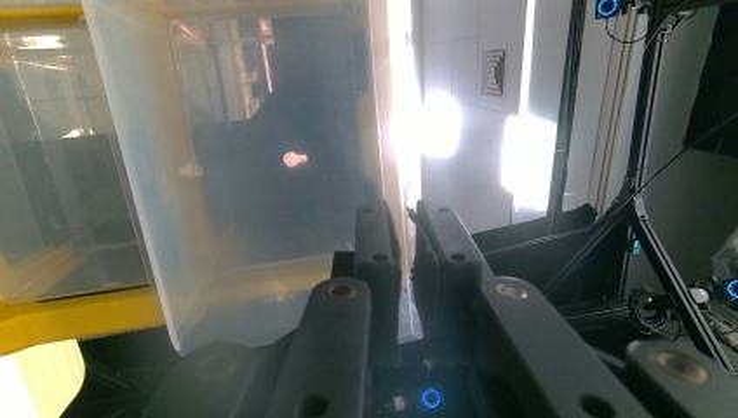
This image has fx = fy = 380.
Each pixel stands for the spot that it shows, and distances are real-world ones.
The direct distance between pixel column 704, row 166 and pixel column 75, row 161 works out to 2.81 meters.
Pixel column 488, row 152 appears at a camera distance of 3.06 meters.
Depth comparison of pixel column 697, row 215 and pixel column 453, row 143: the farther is pixel column 453, row 143.
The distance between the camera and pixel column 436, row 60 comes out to 3.56 meters.
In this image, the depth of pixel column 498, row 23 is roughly 2.97 meters.
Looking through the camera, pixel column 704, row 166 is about 2.11 meters away.
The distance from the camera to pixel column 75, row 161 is 0.16 meters.
